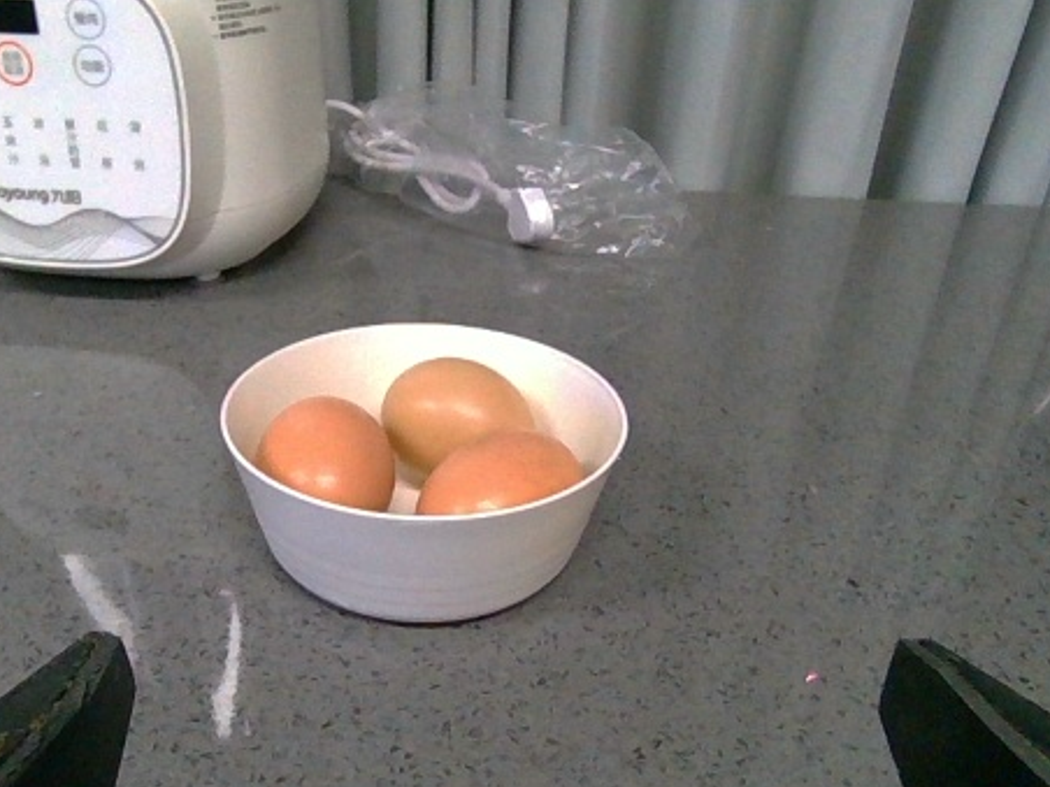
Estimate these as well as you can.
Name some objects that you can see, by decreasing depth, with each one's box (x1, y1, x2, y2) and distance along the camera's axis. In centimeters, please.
1. clear plastic bag: [330, 84, 688, 258]; 61.2 cm
2. white power cord: [328, 100, 555, 244]; 53.4 cm
3. brown egg: [381, 358, 534, 474]; 29.0 cm
4. brown egg: [256, 397, 395, 511]; 26.7 cm
5. brown egg: [416, 432, 585, 515]; 25.2 cm
6. white bowl: [221, 323, 627, 622]; 23.8 cm

